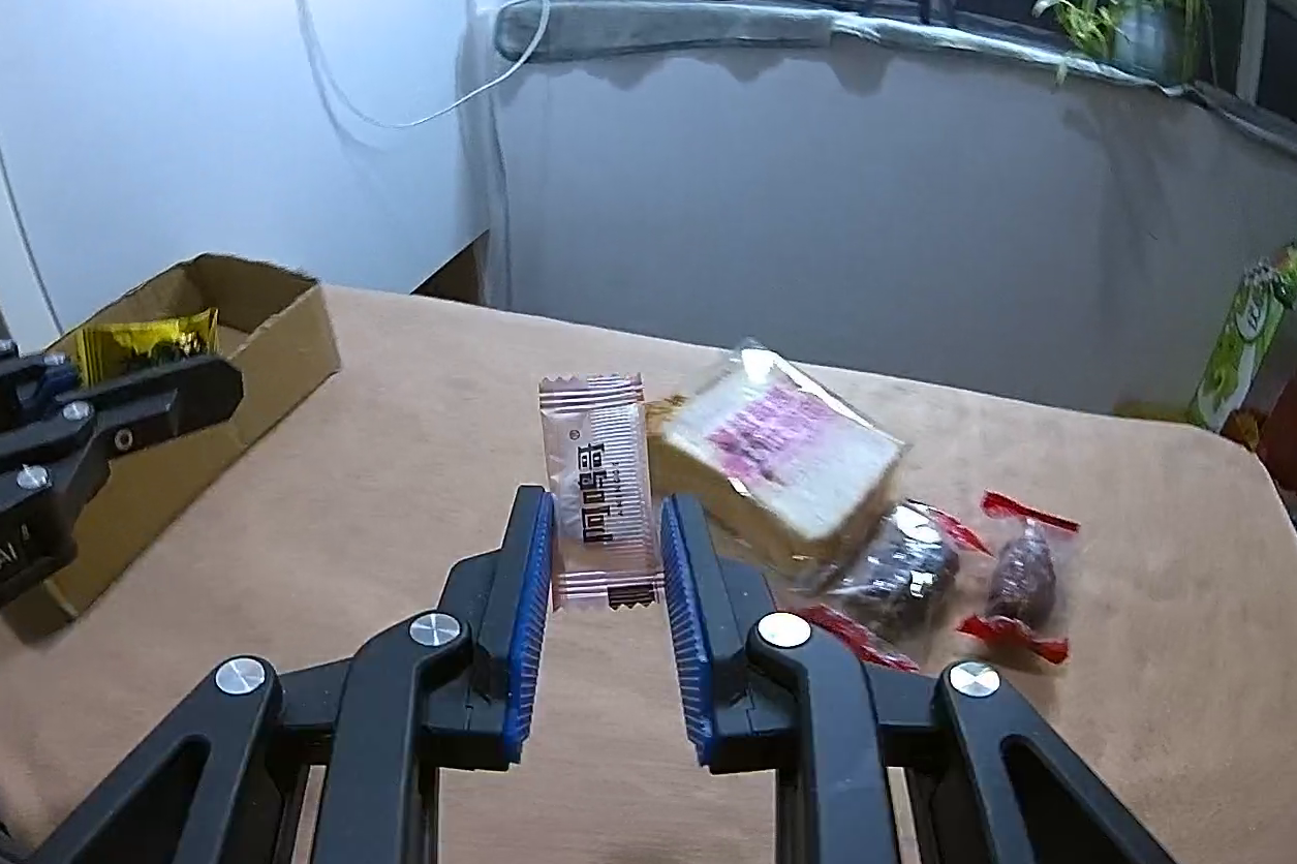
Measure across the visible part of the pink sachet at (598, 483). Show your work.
Physical size ≈ 4.8 cm
Opposite edges: (590, 374), (609, 607)
Size in the image = √((609 − 590)² + (607 − 374)²) = 234 px
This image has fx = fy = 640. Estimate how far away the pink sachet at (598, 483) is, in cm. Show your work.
Distance from the camera = focal length × physical size / size in the image = 640 × 4.8 / 234 = 13.1 cm
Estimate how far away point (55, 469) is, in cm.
9.2
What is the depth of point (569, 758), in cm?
19.4
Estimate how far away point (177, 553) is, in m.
0.267
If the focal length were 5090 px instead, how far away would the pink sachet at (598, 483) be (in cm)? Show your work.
Distance from the camera = focal length × physical size / size in the image = 5090 × 4.8 / 234 = 104.4 cm
